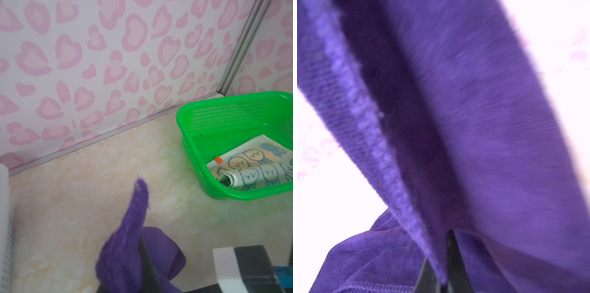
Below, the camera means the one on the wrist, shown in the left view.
the purple towel at x=128, y=241 depth from viewpoint (cm) = 7.5
the green basket at x=229, y=101 depth from viewpoint (cm) = 49.4
the white basket at x=1, y=203 depth from viewpoint (cm) = 25.7
pixel x=106, y=193 depth from viewpoint (cm) = 39.7
pixel x=277, y=224 depth from viewpoint (cm) = 39.7
pixel x=118, y=245 depth from viewpoint (cm) = 7.4
pixel x=228, y=62 rearward offset from pixel x=153, y=257 (cm) = 35.6
